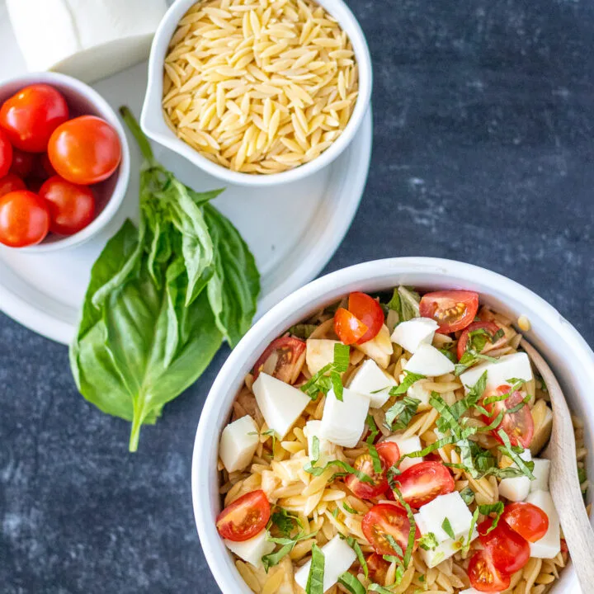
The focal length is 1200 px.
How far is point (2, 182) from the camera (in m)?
0.474
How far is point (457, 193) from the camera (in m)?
0.519
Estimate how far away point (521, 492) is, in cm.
42.7
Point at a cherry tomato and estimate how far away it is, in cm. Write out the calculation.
Location: (85, 150)
Edge pixels: (48, 151), (120, 149)
Apparent span = √((120 - 48)² + (151 - 149)²) = 72 px
True span ≈ 2.8 cm
Depth = focal length · true span / apparent span = 1200 · 2.8 / 72 = 46.7 cm
